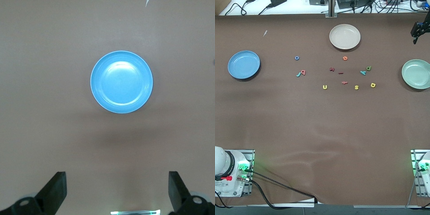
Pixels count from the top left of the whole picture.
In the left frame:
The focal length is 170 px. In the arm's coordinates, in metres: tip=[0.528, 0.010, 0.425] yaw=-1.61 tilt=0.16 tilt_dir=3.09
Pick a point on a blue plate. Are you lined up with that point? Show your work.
Blue plate: pixel (121, 82)
Where the gripper would land: (125, 97)
Gap right in the picture ≈ -0.013 m
Gap up in the picture ≈ 0.048 m
Picture right, in the arm's axes = (cos(yaw), sin(yaw)) = (cos(-1.61), sin(-1.61)) = (-0.039, -0.999)
Picture up, in the arm's axes = (-sin(yaw), cos(yaw)) = (0.999, -0.039)
Move = gap right × picture right + gap up × picture up = -0.013 × (-0.039, -0.999) + 0.048 × (0.999, -0.039) = (0.048, 0.011) m
New position = tip + move = (0.528, 0.010) + (0.048, 0.011) = (0.576, 0.021) m
Distance to move = √(0.048² + 0.011²) = 0.049 m
Lined up (within 0.02 m)? 0.049 ≥ 0.02, so no
